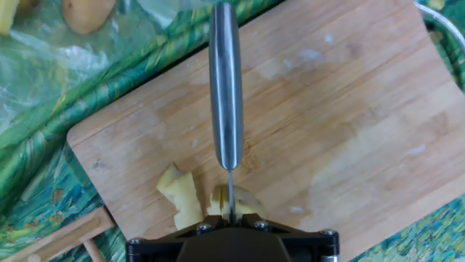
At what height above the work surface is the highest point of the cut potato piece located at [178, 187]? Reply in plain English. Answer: Measured up from the work surface, the highest point of the cut potato piece located at [178, 187] is at 27 mm.
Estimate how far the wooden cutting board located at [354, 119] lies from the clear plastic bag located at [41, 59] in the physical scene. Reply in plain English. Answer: A straight line from the clear plastic bag located at [41, 59] to the wooden cutting board located at [354, 119] would be 294 mm long.
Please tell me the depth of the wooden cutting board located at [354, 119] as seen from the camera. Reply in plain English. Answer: The camera is separated from the wooden cutting board located at [354, 119] by 296 mm.
